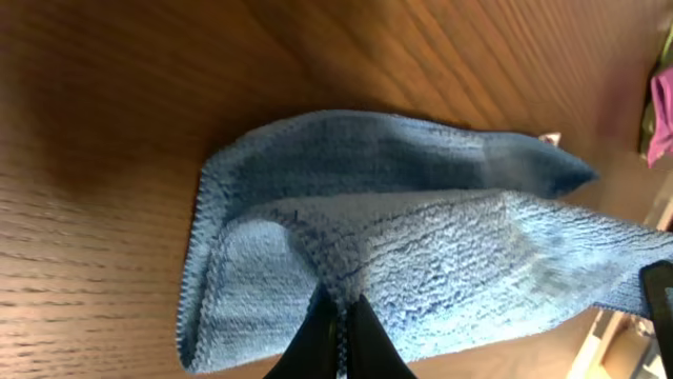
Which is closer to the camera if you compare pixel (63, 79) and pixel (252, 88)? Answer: pixel (63, 79)
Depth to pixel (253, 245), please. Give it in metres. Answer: 0.121
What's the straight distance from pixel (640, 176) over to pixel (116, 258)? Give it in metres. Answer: 0.727
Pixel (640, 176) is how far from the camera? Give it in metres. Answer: 0.557
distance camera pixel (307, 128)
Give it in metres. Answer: 0.128
